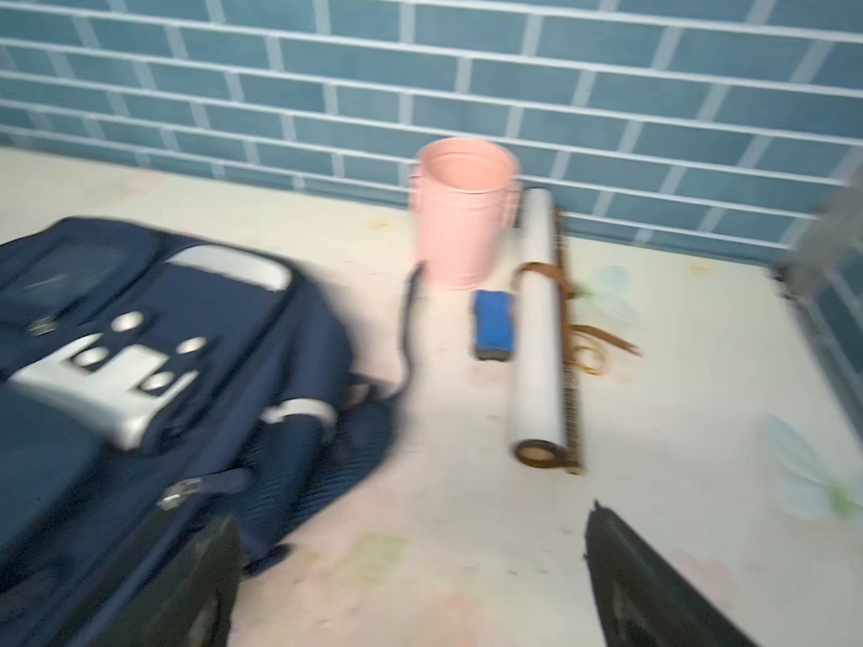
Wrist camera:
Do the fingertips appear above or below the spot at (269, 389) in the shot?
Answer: The fingertips appear below the spot at (269, 389) in the shot.
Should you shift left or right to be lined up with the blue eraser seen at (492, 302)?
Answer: Right.
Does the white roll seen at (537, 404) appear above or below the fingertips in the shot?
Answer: The white roll seen at (537, 404) appears above the fingertips in the shot.
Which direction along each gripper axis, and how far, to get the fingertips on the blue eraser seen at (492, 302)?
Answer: The TCP reaches the blue eraser seen at (492, 302) after a tool-frame translation of 3.5 inches to the right, 3.9 inches down and 11.7 inches forward.
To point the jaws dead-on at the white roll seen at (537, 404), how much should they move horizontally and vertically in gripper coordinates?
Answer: The sideways and vertical offset from the gripper's axis to the white roll seen at (537, 404) is 4.2 inches to the right and 5.0 inches down.
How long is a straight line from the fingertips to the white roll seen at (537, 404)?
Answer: About 9.9 inches from the white roll seen at (537, 404).
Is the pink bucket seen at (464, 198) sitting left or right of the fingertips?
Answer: Easy: right.
